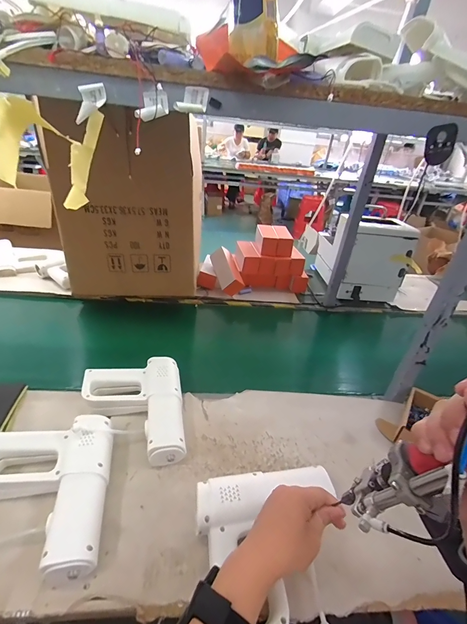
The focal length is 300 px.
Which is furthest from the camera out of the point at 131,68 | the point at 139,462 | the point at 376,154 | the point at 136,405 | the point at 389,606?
the point at 376,154

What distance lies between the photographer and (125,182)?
2.551ft

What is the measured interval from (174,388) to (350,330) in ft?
2.839

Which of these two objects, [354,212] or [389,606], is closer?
[389,606]

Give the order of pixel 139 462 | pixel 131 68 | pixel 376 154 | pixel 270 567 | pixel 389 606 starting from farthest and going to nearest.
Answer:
pixel 376 154, pixel 139 462, pixel 389 606, pixel 131 68, pixel 270 567

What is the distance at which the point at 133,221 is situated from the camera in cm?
82.8

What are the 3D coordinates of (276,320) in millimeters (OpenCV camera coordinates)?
(177, 36, 1239)

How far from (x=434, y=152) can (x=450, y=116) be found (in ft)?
0.149

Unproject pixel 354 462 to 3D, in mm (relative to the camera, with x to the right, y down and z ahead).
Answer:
(228, 284, 569)

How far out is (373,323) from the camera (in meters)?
1.175

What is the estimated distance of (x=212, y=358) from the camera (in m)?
1.307

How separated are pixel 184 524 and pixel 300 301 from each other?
0.818 metres

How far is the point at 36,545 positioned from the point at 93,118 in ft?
1.906

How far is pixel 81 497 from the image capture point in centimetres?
41.9

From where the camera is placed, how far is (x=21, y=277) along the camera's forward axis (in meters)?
1.032

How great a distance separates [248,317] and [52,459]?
0.865 m

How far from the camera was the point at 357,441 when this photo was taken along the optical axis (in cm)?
60.9

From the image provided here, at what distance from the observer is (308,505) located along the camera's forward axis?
1.108ft

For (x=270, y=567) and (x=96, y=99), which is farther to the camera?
(x=96, y=99)

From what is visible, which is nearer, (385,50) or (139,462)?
(385,50)

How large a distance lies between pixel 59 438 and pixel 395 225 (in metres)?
1.194

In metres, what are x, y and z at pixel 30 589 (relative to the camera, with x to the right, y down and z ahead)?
(-0.259, 0.354, 0.385)

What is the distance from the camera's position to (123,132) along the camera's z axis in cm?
72.0
